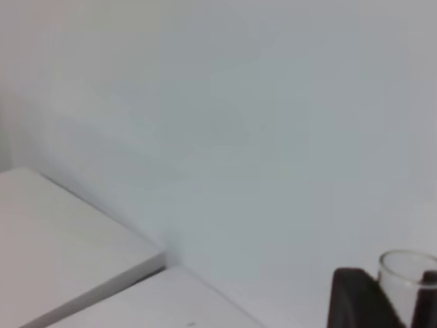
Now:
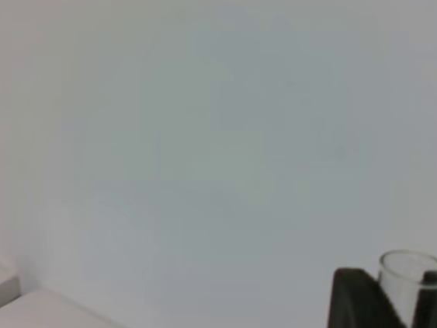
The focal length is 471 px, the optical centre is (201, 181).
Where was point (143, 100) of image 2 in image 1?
[263, 157]
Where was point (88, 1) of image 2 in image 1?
[228, 83]
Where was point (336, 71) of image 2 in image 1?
[401, 171]
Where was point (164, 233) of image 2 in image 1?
[271, 249]
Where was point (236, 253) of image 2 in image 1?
[323, 275]
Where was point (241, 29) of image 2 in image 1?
[336, 126]
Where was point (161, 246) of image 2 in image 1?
[269, 257]
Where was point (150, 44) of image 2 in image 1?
[270, 121]
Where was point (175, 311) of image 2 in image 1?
[276, 303]
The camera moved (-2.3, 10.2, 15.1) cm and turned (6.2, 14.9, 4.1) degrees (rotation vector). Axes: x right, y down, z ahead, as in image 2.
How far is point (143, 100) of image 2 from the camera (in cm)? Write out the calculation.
Match in image 1: (263, 157)
Lens distortion: small
Corrected for the turn = (263, 157) rotated by (-6.2, -14.9, -4.1) degrees = (140, 208)
Shift in y = 208 − 100 = 108 px
Pixels from centre = 208 − 181 = 27 px
Depth = (focal length × move down − pixels from centre × move ahead) ÷ shift = (471 × 10.2 − 27 × 15.1) ÷ 108 = (4804.2 − 407.7) ÷ 108 = 4396.5 ÷ 108 = 40.7 cm
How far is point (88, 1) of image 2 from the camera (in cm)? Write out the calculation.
Match in image 1: (228, 83)
Lens distortion: small
Corrected for the turn = (228, 83) rotated by (-6.2, -14.9, -4.1) degrees = (99, 137)
Shift in y = 137 − 1 = 136 px
Pixels from centre = 137 − 181 = -44 px
Depth = (focal length × move down − pixels from centre × move ahead) ÷ shift = (471 × 10.2 − (-44) × 15.1) ÷ 136 = (4804.2 − (-664.4)) ÷ 136 = 5468.6 ÷ 136 = 40.2 cm
